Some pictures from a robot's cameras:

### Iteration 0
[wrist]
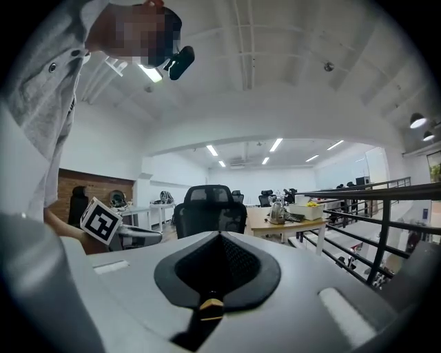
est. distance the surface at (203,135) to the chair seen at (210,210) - 1.9 m
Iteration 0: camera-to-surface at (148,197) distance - 2.6 m
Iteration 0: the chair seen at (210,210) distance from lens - 0.7 m

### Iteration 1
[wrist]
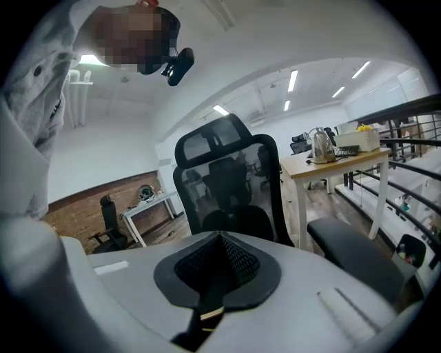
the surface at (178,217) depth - 2.7 m
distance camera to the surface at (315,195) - 1.4 m
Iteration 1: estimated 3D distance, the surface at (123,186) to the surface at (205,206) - 2.6 m
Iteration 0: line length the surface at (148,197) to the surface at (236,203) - 2.9 m
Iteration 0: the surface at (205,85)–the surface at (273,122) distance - 1.8 m
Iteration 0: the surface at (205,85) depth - 1.9 m
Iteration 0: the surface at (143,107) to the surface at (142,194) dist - 2.4 m
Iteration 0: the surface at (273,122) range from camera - 1.9 m
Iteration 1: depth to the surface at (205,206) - 0.5 m
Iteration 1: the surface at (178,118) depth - 2.0 m
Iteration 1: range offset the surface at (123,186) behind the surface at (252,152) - 1.5 m
